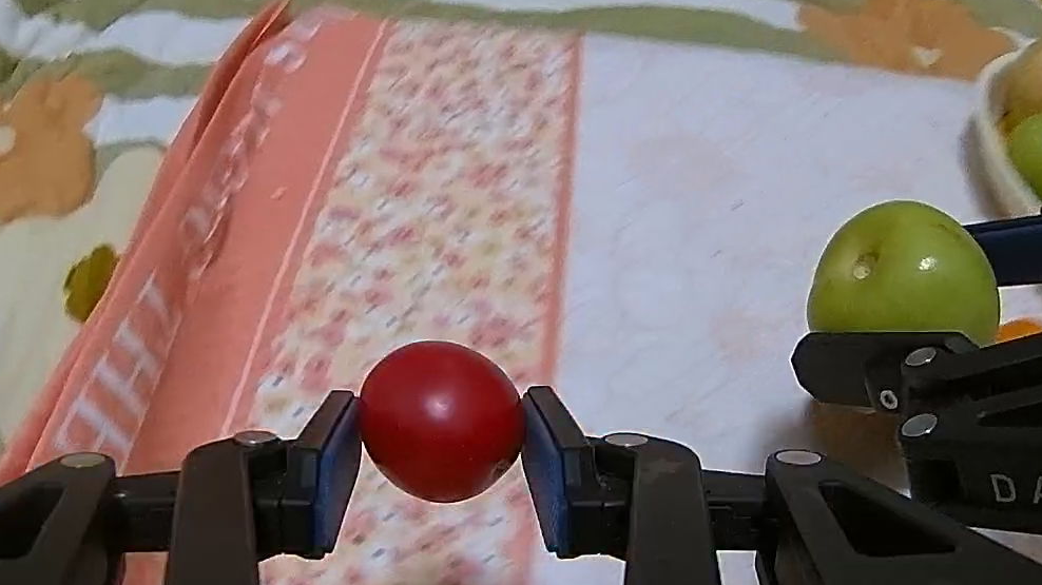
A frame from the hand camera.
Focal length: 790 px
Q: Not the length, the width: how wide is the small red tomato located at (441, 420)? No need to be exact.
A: Best guess: 3 centimetres.
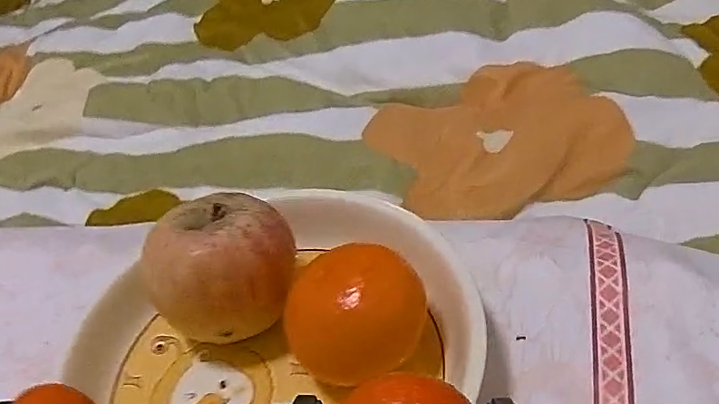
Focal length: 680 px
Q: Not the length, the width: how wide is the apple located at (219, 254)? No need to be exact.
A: Best guess: 7 centimetres.
